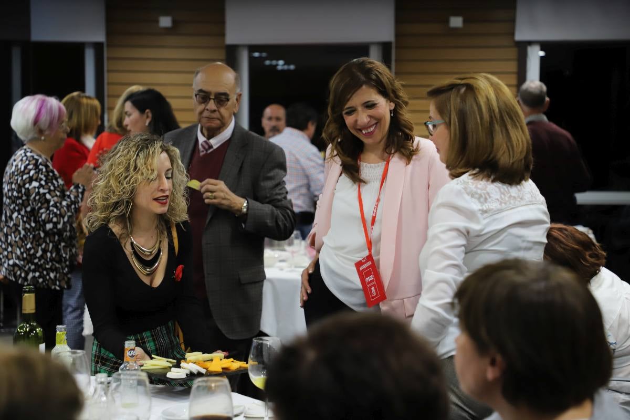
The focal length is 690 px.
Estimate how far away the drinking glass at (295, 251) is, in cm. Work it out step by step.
Edges: (294, 231), (298, 267)
Physical span ≈ 23.3 cm
Span in pixels = √((298 − 294)² + (267 − 231)²) = 36 px
Depth = focal length × physical span / span in pixels = 690 × 23.3 / 36 = 446.6 cm
